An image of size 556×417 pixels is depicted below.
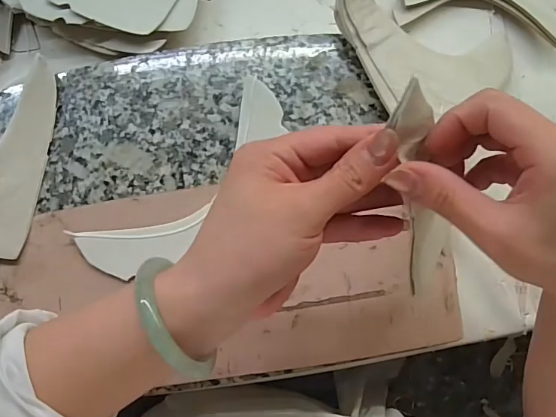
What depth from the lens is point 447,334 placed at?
35.1 cm

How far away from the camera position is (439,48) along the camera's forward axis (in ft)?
1.293

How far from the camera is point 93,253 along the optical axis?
0.339 metres

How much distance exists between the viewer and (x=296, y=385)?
446 millimetres

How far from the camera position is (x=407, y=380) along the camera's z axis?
1.062m

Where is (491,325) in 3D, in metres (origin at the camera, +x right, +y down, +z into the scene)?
(0.189, 0.100, 0.373)

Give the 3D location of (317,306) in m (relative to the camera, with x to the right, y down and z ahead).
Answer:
(0.030, 0.074, 0.346)

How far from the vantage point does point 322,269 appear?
353 millimetres

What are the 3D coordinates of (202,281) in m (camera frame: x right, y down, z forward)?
(-0.035, 0.033, 0.212)

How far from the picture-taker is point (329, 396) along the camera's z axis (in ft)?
1.442

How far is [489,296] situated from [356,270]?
5.11 inches

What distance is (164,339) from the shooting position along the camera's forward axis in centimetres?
21.1

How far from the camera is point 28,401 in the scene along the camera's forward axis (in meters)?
0.216

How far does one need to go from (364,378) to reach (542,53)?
41.4cm
